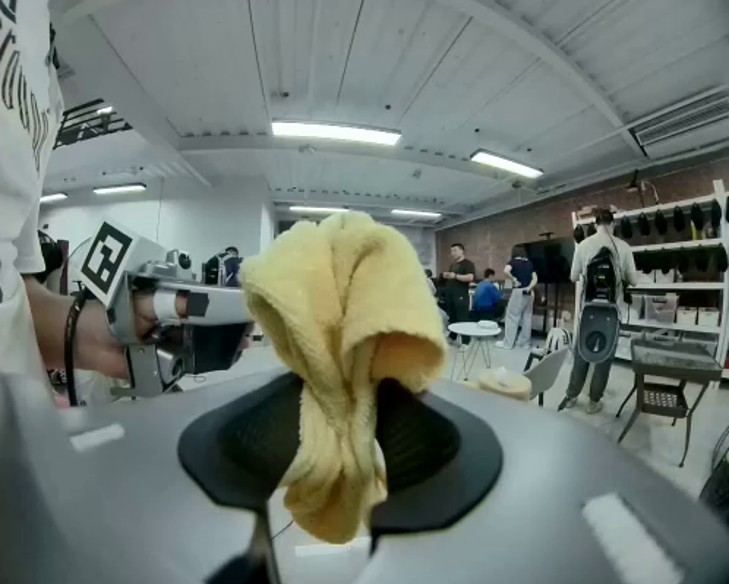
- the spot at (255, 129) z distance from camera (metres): 2.01
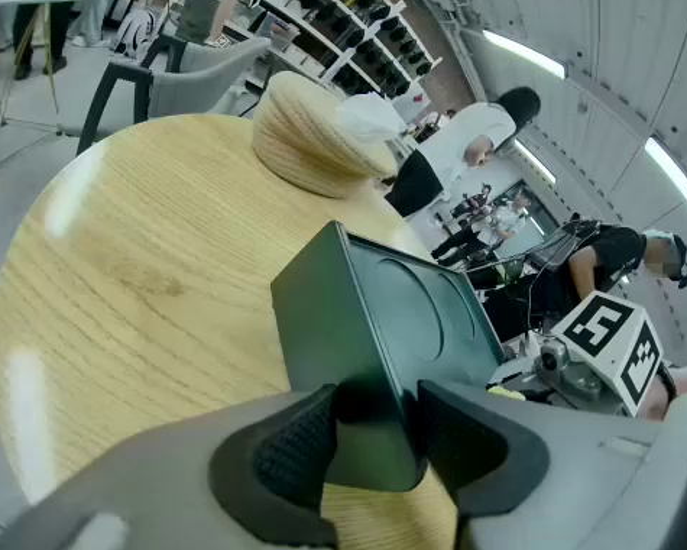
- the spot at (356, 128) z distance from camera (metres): 0.25
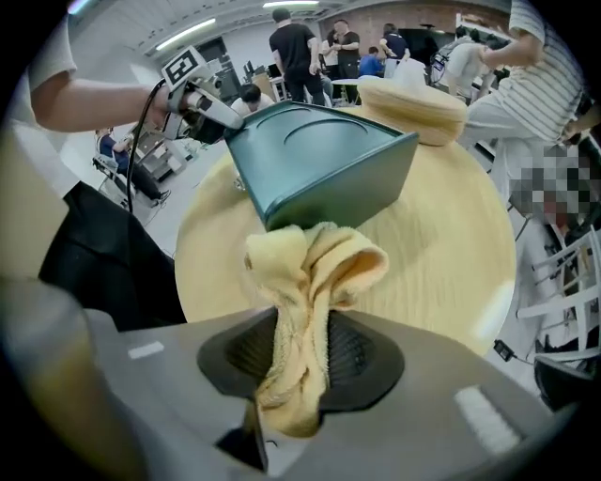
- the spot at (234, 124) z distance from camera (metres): 0.18
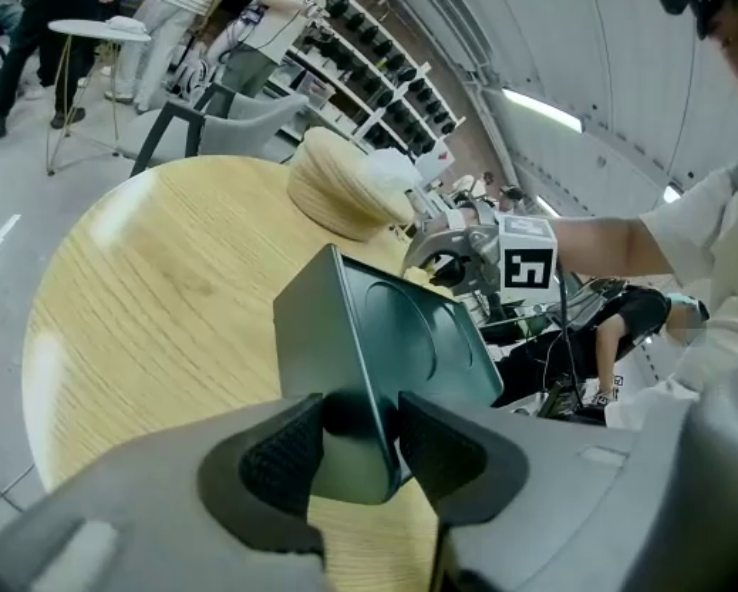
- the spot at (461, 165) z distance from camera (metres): 3.93
